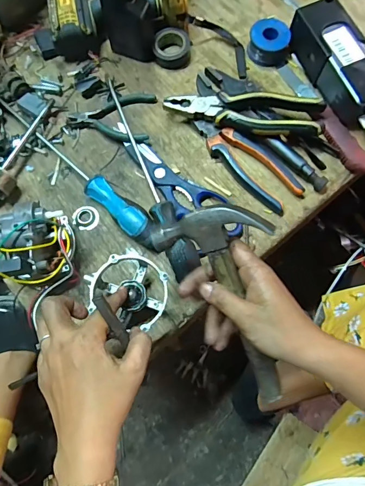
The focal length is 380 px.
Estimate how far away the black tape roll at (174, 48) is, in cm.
52.5
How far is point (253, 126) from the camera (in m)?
0.47
